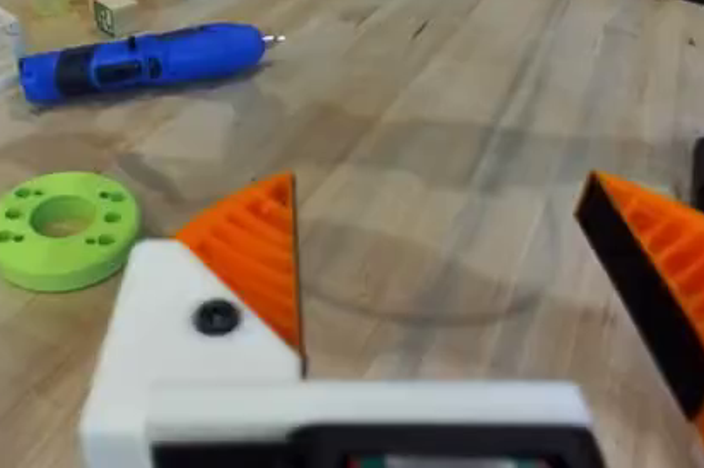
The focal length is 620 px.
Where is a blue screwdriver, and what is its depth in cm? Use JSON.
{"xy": [137, 62], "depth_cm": 49.6}
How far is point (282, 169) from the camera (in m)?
0.457
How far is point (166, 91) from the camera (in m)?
0.528
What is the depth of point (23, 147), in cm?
44.9
